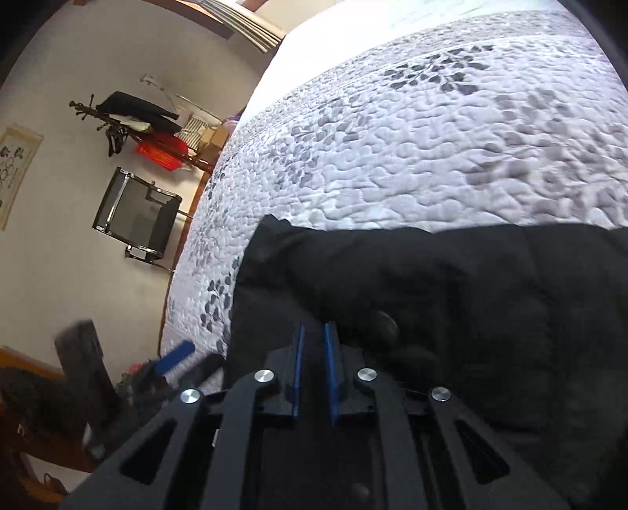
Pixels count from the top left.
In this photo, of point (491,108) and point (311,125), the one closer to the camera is point (491,108).
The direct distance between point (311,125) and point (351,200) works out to 21.0 centimetres.
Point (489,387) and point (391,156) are 21.9 centimetres apart.
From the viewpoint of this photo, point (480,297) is 11.2 centimetres away.
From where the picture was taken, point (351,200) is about 23.5 centimetres away.
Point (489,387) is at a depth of 9.5 centimetres.
